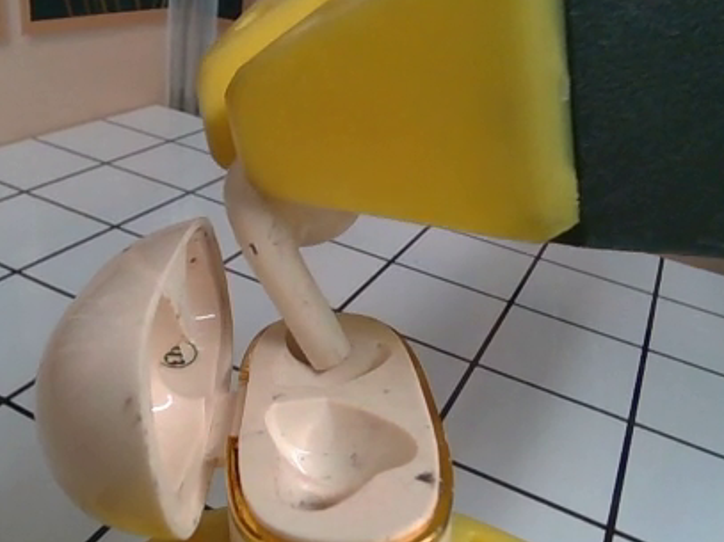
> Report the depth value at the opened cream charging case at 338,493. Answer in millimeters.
Close to 68 mm.
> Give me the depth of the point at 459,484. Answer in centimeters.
Its depth is about 35.9 cm.
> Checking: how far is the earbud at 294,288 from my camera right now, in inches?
I'd say 3.3 in.
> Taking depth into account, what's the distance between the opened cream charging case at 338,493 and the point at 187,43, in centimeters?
About 86.9 cm, straight-line.
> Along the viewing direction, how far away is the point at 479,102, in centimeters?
The camera is 7.3 cm from the point at 479,102.
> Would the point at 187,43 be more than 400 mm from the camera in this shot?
yep
